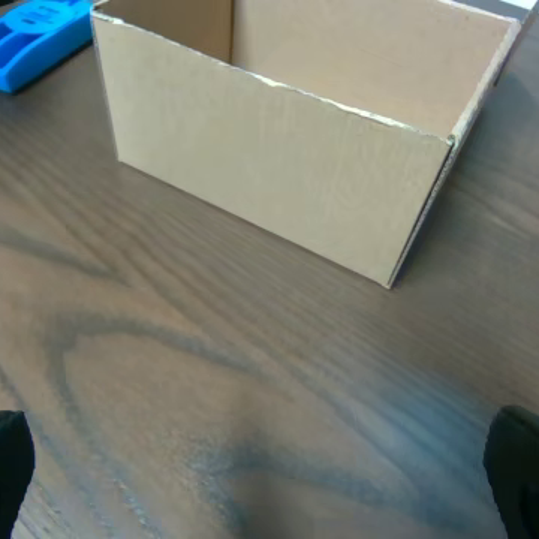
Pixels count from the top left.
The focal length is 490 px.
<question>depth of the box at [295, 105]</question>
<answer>roughly 21.6 centimeters</answer>
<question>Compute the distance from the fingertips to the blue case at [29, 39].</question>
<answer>roughly 38.3 centimeters</answer>
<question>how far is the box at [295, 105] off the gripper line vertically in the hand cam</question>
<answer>up by 4.7 centimeters</answer>
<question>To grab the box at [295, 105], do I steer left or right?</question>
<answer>right</answer>
